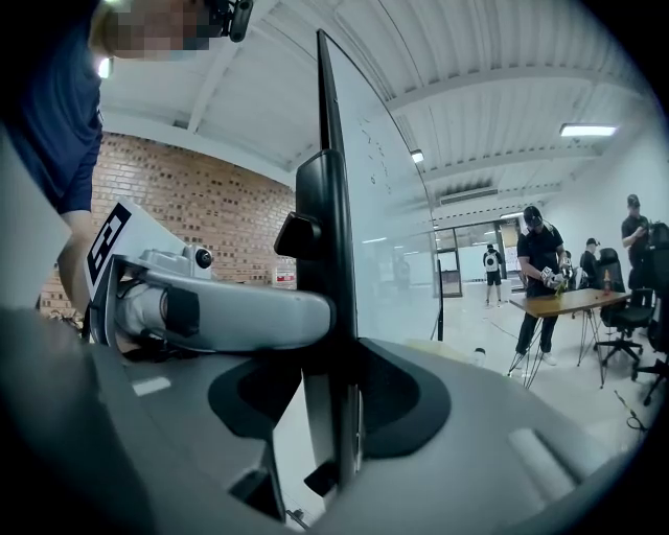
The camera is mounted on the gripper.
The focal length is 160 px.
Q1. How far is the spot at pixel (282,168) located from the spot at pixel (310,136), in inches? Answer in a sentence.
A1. The spot at pixel (282,168) and the spot at pixel (310,136) sit about 23.0 in from each other.

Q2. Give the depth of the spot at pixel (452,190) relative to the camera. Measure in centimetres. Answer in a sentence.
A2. Looking through the camera, the spot at pixel (452,190) is about 276.2 cm away.

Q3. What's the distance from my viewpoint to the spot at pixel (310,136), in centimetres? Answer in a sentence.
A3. Seen from the camera, the spot at pixel (310,136) lies at a depth of 158.4 cm.

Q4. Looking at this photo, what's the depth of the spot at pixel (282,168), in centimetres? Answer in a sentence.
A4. Relative to the camera, the spot at pixel (282,168) sits at a depth of 190.9 cm.

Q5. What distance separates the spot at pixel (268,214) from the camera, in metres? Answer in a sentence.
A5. Relative to the camera, the spot at pixel (268,214) sits at a depth of 1.705 m.

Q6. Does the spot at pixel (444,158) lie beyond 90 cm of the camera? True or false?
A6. true

